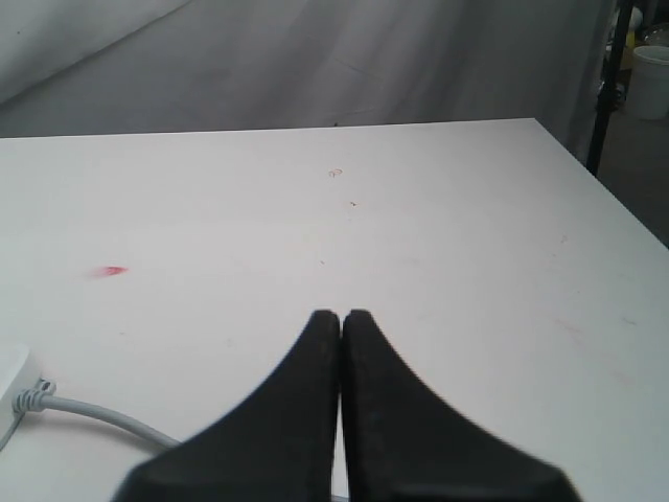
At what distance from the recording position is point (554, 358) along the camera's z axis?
34.7cm

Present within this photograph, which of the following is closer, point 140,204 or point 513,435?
point 513,435

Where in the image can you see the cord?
(93, 414)

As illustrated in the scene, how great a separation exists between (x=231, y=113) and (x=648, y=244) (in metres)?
0.723

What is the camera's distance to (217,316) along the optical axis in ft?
1.254

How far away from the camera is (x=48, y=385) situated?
32.5 centimetres

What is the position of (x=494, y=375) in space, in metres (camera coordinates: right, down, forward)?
(0.104, 0.094, 0.334)

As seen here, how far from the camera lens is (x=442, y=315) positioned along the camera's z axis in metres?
0.382

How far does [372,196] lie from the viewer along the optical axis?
528 mm

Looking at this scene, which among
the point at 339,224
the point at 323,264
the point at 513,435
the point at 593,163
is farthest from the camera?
the point at 593,163

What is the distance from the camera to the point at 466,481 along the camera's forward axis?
0.053 m

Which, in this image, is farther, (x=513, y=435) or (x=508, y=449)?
(x=513, y=435)

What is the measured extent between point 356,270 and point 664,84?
8.776 feet

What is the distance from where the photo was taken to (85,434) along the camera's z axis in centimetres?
30.0

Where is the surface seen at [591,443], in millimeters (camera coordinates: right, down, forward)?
(146, 121, 294)

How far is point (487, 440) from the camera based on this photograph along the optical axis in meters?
0.065

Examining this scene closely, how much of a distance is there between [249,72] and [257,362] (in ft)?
2.268

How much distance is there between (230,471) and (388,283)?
0.362 meters
